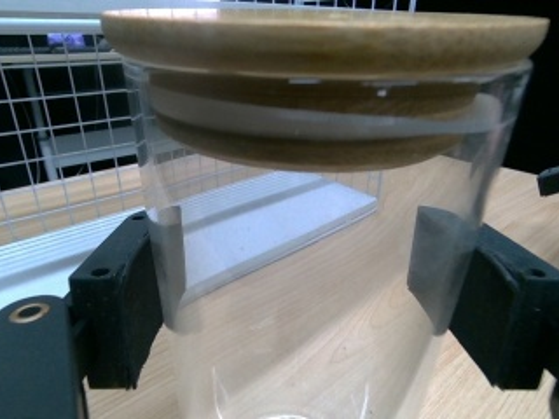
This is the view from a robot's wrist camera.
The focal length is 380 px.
Quick one: depth of the spot at <472, 292>, in inches? Answer: Roughly 3.3 inches.
How far from the camera would you say the spot at <516, 280> is, in inches? Answer: Roughly 2.9 inches.
which of the spot at <357, 365> and the spot at <533, 192> does the camera see from farther away Answer: The spot at <533, 192>.
Please report the distance between the lens and the spot at <290, 357>. Answer in inches. Answer: Roughly 2.6 inches.
The spot at <254, 269> — depth, in inches? Answer: Roughly 2.4 inches.
Let me know the depth of the spot at <345, 343>. Answer in inches. Answer: Roughly 2.6 inches.
How far does the spot at <345, 343> sit from the spot at <357, 365>, in inches? Answer: Roughly 0.2 inches.
